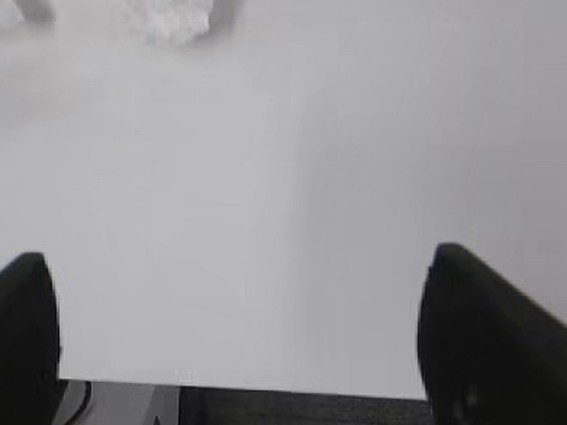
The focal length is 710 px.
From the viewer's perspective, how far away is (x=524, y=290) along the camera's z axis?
330 mm

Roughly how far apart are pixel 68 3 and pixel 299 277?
156 mm

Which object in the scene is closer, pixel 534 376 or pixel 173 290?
pixel 534 376

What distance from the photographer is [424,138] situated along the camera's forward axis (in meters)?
0.310

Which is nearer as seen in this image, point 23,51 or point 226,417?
point 23,51

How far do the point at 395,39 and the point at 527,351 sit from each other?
228 mm

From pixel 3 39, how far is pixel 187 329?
15.2 centimetres

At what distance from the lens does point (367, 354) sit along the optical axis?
33.7cm

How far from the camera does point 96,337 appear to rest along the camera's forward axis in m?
0.332

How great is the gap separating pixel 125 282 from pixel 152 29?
11.9 centimetres

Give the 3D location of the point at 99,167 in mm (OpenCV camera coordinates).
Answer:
(-81, -20, 310)

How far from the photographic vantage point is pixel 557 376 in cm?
8.3

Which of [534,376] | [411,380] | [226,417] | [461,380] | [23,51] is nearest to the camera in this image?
[534,376]

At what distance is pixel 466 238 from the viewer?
1.059 feet

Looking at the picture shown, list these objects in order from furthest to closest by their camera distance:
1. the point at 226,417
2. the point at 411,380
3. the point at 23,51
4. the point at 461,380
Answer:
the point at 226,417 → the point at 411,380 → the point at 23,51 → the point at 461,380

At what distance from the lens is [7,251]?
320 mm

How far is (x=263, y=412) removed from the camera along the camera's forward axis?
45.86 inches

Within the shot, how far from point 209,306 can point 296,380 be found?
54 millimetres

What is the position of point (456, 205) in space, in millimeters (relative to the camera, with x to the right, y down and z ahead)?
(76, -3, 319)

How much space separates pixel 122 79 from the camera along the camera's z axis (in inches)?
11.78

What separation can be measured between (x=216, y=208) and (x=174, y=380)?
0.086 metres

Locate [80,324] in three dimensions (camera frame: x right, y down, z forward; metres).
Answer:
(-0.094, 0.051, 0.330)

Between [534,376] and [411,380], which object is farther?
[411,380]
